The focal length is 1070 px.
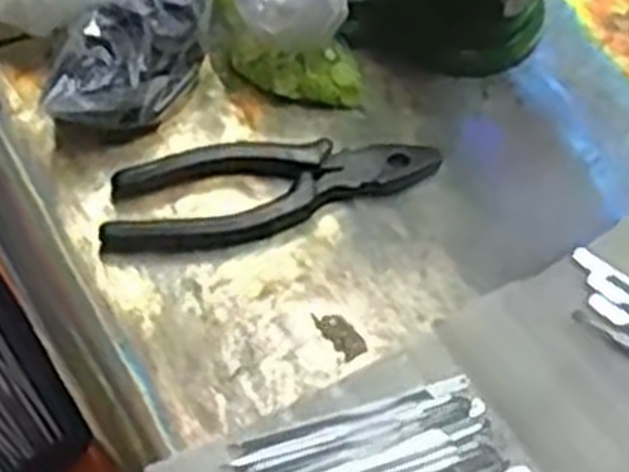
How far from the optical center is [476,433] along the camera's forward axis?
45.8cm

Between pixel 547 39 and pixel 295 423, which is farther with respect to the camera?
pixel 547 39

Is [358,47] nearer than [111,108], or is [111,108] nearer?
[111,108]

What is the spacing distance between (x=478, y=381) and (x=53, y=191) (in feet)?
0.737

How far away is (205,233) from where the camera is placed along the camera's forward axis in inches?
20.13

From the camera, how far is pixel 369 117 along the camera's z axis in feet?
1.820

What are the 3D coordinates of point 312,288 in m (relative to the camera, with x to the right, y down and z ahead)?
(-0.001, 0.025, 0.504)

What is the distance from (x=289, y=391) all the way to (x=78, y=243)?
12.3 cm

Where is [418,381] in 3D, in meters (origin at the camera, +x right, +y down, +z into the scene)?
(0.046, 0.065, 0.477)

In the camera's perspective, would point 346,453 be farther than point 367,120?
No

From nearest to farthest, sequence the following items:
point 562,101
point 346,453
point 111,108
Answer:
point 346,453 < point 111,108 < point 562,101

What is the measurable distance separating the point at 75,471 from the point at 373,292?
312 millimetres

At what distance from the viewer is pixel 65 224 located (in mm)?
508

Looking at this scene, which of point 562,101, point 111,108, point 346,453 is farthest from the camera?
point 562,101

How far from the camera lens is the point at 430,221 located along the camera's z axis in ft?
1.724

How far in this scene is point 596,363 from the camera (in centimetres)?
47.8

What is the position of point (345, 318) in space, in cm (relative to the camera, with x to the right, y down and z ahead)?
(1.4, 3.8, 49.9)

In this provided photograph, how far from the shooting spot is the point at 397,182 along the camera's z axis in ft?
1.735

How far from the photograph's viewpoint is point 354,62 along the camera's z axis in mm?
559

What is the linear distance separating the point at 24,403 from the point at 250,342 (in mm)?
297

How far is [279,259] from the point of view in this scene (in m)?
0.510

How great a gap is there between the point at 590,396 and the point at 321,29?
217mm

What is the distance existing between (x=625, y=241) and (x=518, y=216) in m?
0.052
